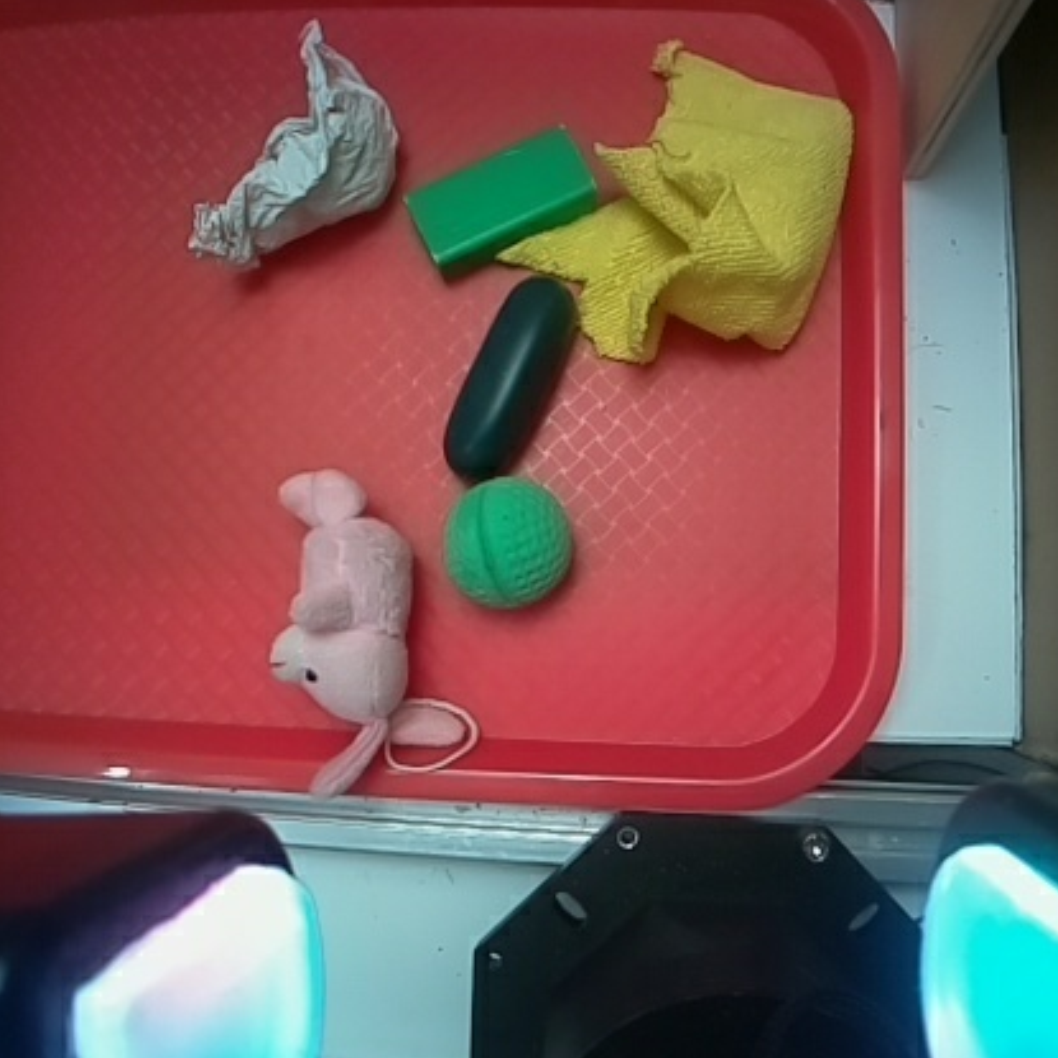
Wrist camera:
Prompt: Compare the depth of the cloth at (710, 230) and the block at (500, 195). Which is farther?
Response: The block.

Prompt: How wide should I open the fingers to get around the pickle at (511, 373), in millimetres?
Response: 29 millimetres.

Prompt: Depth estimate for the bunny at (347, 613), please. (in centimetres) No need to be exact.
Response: 26 centimetres.

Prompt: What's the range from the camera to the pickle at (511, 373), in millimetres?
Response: 278 millimetres.

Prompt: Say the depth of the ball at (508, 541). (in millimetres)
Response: 259 millimetres.

